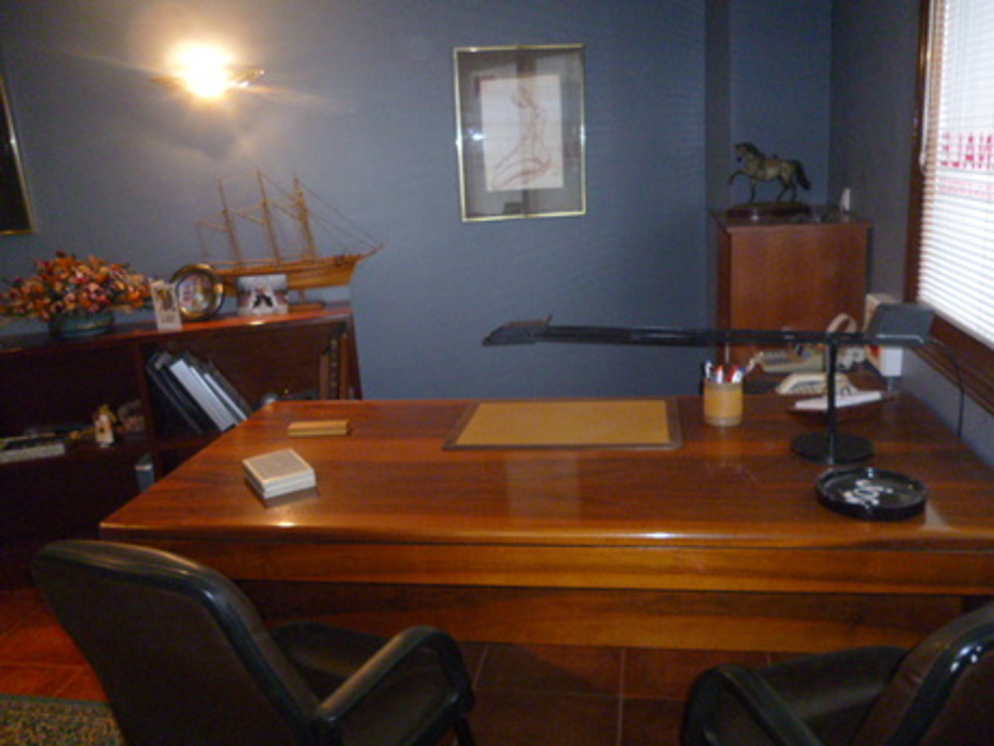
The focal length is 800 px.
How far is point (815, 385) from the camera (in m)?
2.360
